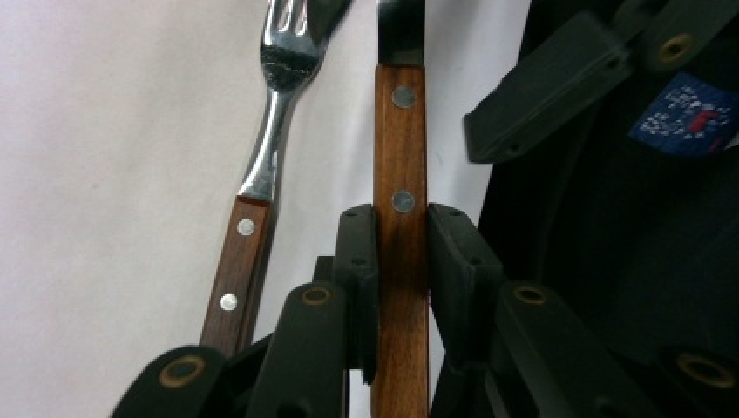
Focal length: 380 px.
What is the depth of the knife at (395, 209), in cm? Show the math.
Real size: about 1.2 cm
Endpoints: (375, 209), (426, 209)
Size in pixels = 426 - 375 = 51 px
Distance from the camera = focal length * real size / size in pixels = 380 * 1.2 / 51 = 8.9 cm
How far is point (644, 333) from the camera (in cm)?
17.7
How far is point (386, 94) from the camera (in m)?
0.088
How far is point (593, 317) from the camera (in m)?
0.189
